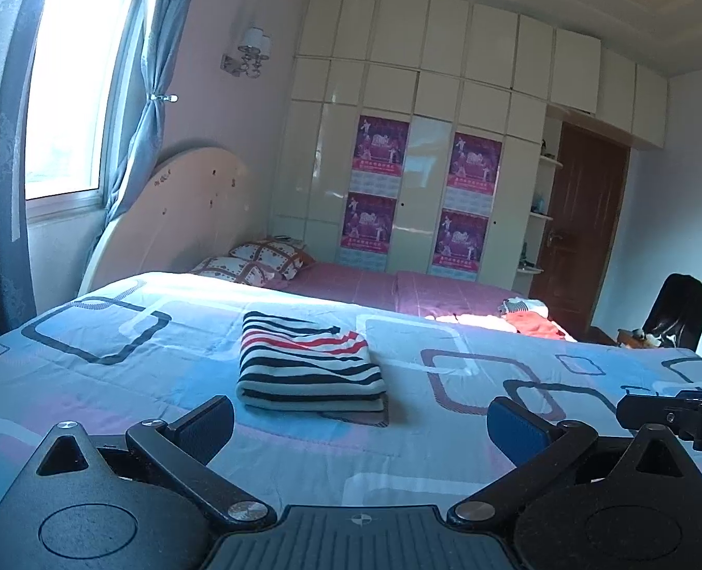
The spot at column 601, row 300 and the spot at column 576, row 401: which of them is farther from the lens?
the spot at column 601, row 300

The spot at column 298, row 361 and the spot at column 426, row 138: which of them is farther from the lens?
the spot at column 426, row 138

The spot at column 337, row 370 and the spot at column 479, row 193: which of them is farther from the lens?
the spot at column 479, row 193

Tell me the distance between the camera and the spot at column 614, row 66.
2.5m

How far is the spot at column 576, row 401 to the spot at column 298, row 361?
0.6m

